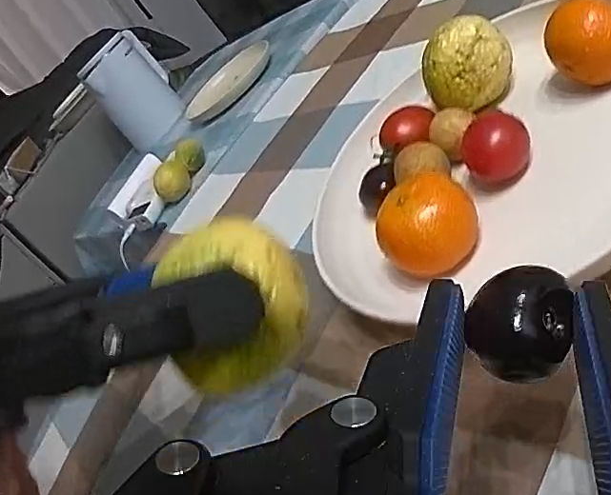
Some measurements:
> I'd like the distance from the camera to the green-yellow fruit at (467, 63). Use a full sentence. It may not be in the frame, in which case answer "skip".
From the viewpoint of this photo, the green-yellow fruit at (467, 63) is 275 millimeters away.
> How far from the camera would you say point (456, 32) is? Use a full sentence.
From the lens, point (456, 32) is about 277 millimeters away.
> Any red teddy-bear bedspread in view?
No.
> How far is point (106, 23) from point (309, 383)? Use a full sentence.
A string stretched from point (106, 23) to point (309, 383) would measure 3913 millimeters.
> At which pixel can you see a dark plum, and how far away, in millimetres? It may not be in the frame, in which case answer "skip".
(519, 336), 118 millimeters
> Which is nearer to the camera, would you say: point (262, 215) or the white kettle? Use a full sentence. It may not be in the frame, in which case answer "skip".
Depth-wise, of point (262, 215) and the white kettle, the nearer is point (262, 215).
